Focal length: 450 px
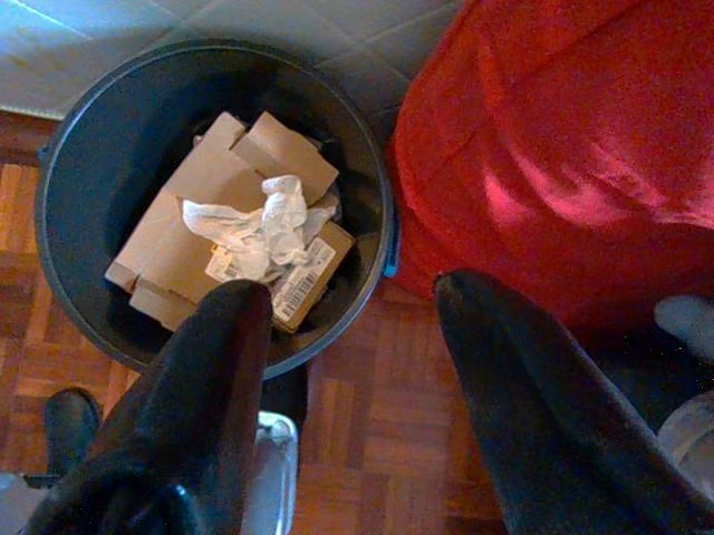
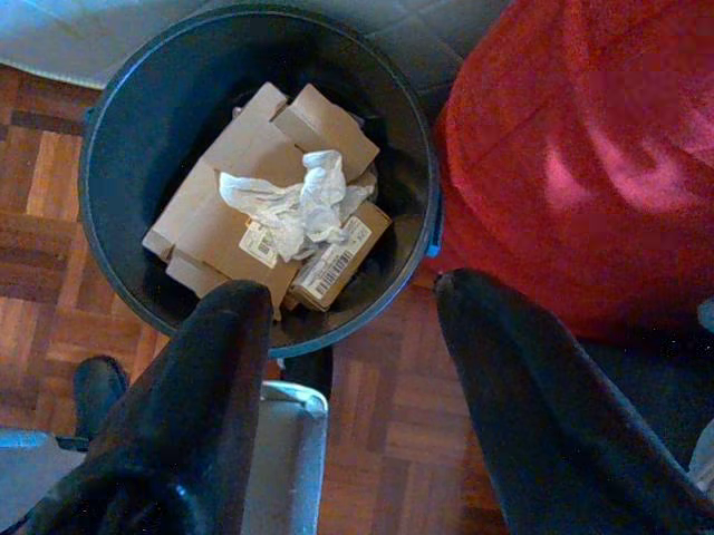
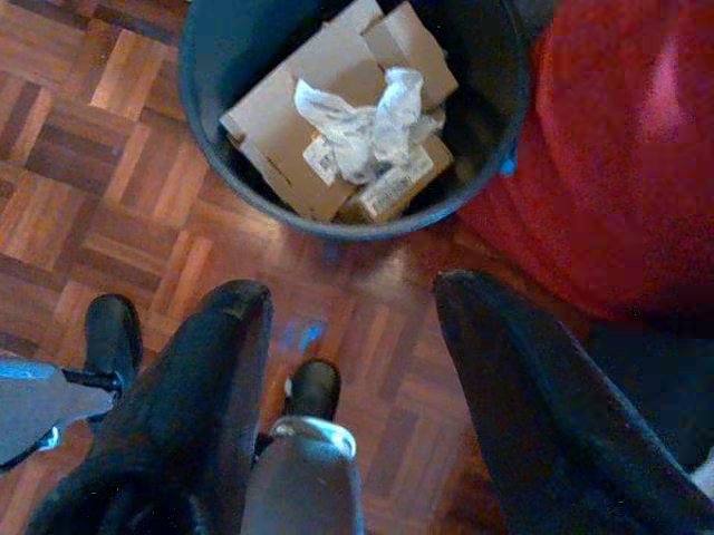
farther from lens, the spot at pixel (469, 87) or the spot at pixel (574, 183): The spot at pixel (469, 87)
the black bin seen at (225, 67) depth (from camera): 44.4 centimeters
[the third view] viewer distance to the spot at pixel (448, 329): 10.0 centimeters
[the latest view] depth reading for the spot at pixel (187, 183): 65.3 centimeters
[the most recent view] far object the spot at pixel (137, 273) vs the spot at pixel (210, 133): The spot at pixel (137, 273)
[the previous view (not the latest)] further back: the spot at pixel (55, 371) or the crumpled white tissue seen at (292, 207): The spot at pixel (55, 371)
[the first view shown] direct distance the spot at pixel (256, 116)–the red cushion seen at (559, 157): 34.5 centimeters
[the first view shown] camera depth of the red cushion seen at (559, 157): 20.7 centimeters
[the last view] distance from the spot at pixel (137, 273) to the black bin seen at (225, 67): 34.1 centimeters
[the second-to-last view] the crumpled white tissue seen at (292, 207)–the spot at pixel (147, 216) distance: 15.1 centimeters
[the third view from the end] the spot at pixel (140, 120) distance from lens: 42.5 centimeters
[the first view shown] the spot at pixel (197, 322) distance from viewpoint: 7.6 centimeters
